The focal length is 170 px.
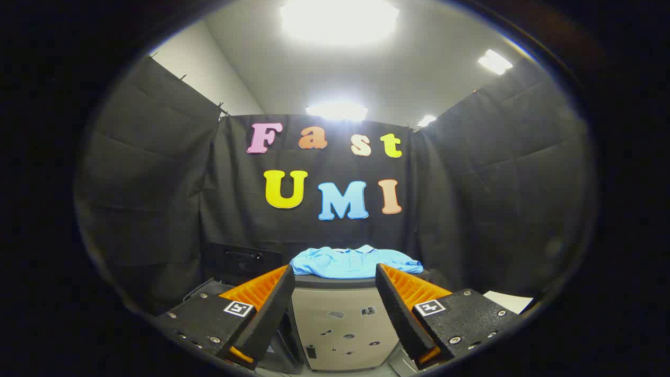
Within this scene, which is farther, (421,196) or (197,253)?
(421,196)

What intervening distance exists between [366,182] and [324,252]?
82.7 cm

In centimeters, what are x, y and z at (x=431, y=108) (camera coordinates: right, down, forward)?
(182.2, -177.1, 262.0)

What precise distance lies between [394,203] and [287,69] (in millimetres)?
2585

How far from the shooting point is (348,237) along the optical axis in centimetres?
116.2

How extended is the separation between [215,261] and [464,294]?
0.838 m

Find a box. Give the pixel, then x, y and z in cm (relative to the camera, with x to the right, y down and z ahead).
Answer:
(239, 262), at (-39.5, 34.4, 57.3)

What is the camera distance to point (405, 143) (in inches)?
57.37

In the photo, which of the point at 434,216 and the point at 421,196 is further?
the point at 421,196

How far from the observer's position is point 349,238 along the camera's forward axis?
1159 millimetres

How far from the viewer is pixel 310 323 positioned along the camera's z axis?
12.49 inches

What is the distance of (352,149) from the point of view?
138.1 centimetres

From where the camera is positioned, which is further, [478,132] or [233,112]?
[233,112]

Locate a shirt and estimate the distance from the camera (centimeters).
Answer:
[354,262], 48.9 centimeters

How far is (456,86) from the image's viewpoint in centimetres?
181.2

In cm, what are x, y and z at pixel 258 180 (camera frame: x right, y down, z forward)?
(-56.4, -7.5, 118.9)

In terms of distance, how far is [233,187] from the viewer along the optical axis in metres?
1.100

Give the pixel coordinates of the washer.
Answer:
[342,331]

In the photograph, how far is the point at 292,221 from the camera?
1.160 meters

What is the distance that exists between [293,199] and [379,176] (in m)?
0.677
